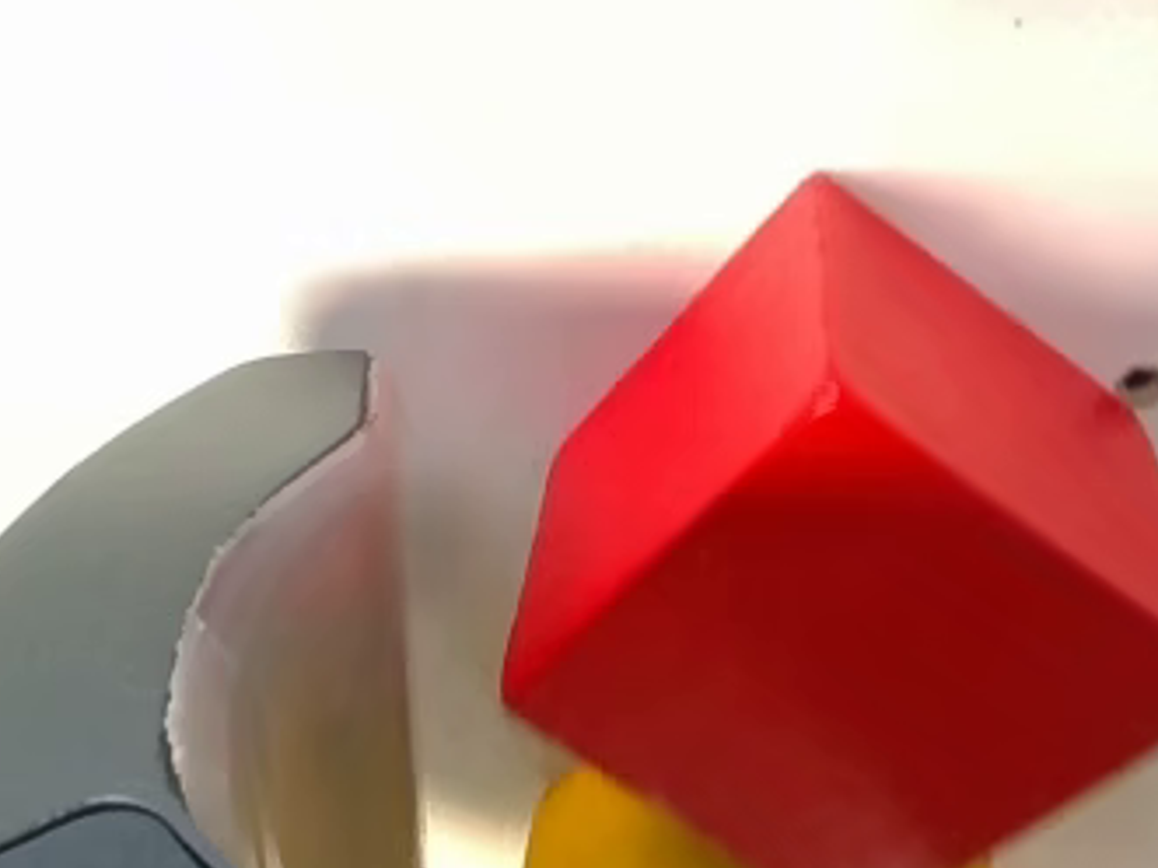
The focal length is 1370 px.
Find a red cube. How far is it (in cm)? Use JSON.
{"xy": [865, 547], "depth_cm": 9.7}
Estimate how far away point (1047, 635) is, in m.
0.098
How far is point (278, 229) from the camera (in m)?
0.135
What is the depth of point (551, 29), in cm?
11.6
